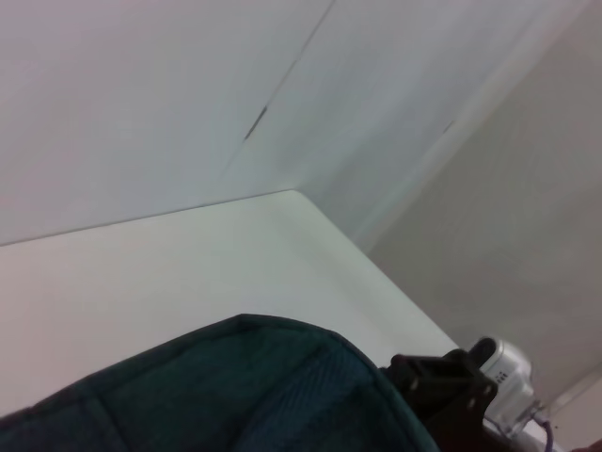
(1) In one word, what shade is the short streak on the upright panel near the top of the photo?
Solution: Dark
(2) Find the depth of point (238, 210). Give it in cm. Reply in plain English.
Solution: Relative to the camera, point (238, 210) sits at a depth of 73.6 centimetres.
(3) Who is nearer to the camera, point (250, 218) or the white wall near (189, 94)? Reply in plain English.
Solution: Between point (250, 218) and the white wall near (189, 94), the lens is nearest to the white wall near (189, 94).
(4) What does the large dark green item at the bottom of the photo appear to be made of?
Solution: Fabric
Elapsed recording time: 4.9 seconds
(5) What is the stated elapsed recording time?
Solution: 4.9 seconds
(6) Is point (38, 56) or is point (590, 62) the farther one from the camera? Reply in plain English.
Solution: Comparing point (590, 62) and point (38, 56), the more distant object is point (590, 62).
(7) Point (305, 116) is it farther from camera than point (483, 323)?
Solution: Nope.
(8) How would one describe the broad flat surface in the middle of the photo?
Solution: A plain white surface
